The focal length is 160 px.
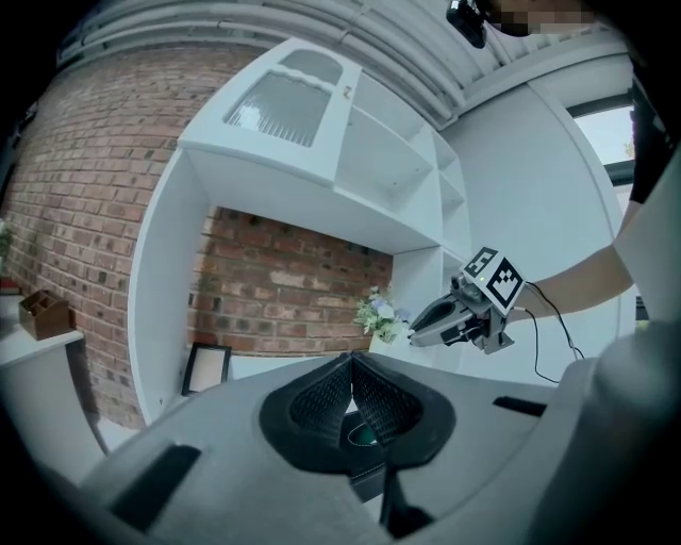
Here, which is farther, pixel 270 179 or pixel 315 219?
pixel 315 219

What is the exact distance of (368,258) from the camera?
2.283ft

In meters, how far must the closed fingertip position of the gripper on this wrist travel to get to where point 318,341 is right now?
0.513

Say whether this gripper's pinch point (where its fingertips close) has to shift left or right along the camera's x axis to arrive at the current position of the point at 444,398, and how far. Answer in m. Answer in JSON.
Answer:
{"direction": "right", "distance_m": 0.033}

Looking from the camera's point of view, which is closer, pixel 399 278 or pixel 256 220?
pixel 256 220

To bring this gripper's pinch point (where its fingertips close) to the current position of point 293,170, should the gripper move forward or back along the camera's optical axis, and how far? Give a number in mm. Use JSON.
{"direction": "forward", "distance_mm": 135}

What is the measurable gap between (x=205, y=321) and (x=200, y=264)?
179 mm

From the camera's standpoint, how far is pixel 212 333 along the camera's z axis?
1.323ft

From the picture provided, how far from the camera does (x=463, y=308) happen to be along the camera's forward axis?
20.3 cm

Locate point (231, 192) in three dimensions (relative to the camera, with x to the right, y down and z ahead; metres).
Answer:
(-0.264, -0.189, 0.309)

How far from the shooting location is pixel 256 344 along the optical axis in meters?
0.468

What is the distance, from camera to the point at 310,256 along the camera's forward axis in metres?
0.571

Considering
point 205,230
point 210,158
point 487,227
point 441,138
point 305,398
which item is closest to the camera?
point 305,398

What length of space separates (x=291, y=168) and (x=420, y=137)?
0.716 metres

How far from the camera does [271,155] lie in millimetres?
220

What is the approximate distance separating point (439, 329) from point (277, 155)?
373 mm

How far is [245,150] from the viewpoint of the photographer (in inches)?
7.83

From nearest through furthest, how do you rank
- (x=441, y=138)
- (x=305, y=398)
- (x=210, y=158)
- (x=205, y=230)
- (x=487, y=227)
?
(x=305, y=398), (x=210, y=158), (x=205, y=230), (x=441, y=138), (x=487, y=227)

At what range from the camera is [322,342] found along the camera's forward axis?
0.578 meters

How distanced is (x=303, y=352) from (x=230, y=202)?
537mm

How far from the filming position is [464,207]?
2.110ft

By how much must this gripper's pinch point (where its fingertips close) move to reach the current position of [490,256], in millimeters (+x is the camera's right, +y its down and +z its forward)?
(201, -77, 74)

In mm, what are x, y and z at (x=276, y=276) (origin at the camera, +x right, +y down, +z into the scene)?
(-227, 12, 513)

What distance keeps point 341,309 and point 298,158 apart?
51.7cm

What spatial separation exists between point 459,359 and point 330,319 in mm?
581

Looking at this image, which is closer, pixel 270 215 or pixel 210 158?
pixel 210 158

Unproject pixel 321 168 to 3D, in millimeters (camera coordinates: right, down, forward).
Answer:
(-40, -188, 261)
